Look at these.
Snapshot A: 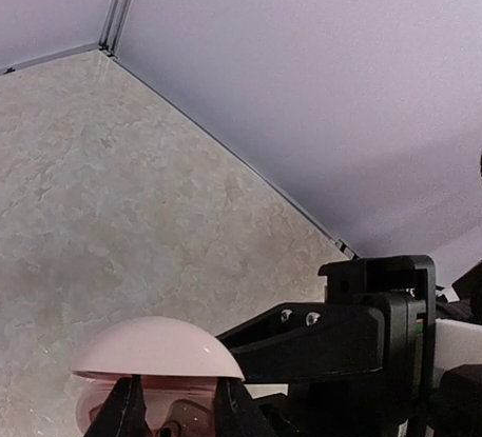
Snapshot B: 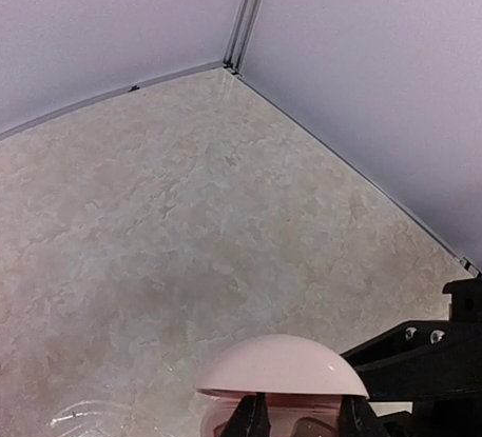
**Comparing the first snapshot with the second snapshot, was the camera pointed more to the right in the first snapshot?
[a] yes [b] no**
[a] yes

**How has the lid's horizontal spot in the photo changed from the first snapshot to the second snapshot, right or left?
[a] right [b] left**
[a] right

